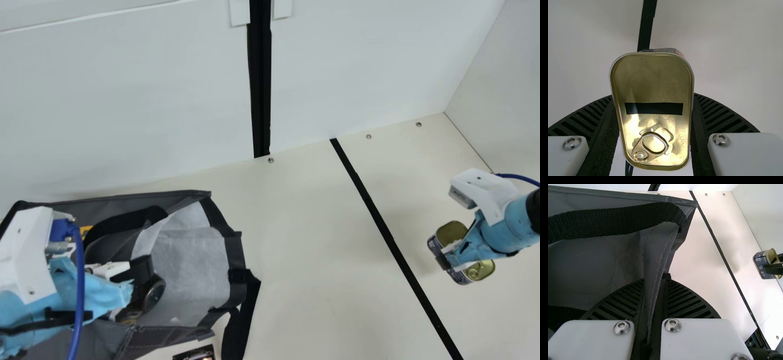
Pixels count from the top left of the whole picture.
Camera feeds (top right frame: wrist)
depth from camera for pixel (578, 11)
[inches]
roughly 8.4in
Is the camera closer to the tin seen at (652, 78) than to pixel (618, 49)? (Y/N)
Y
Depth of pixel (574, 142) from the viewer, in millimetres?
roughly 63mm
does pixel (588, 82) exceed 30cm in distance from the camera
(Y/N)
N
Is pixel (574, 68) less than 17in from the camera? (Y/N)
Y
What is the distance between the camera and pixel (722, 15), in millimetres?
roughly 219mm
